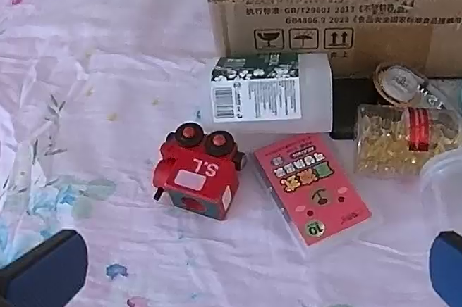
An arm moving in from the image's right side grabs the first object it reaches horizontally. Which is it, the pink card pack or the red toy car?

The pink card pack

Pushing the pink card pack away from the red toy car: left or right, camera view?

Right

